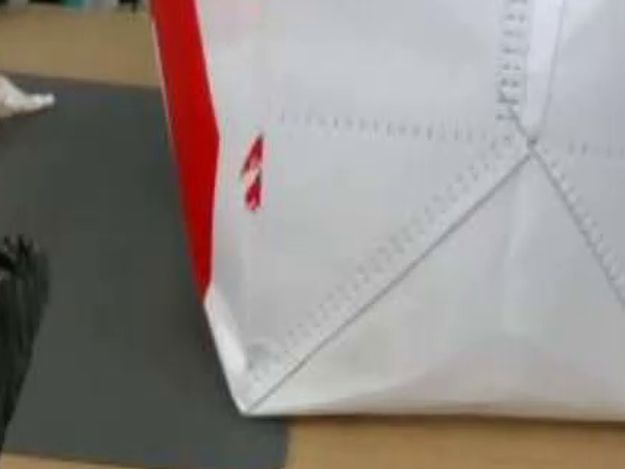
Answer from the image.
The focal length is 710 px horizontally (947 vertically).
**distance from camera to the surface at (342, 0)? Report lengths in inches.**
about 10.0 in

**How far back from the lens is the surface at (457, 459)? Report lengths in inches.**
about 11.4 in

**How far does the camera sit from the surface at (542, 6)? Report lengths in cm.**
about 25.8 cm

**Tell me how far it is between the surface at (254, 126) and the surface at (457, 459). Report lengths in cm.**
about 13.0 cm

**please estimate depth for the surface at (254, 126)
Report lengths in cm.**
about 26.7 cm

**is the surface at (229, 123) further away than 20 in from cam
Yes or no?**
no

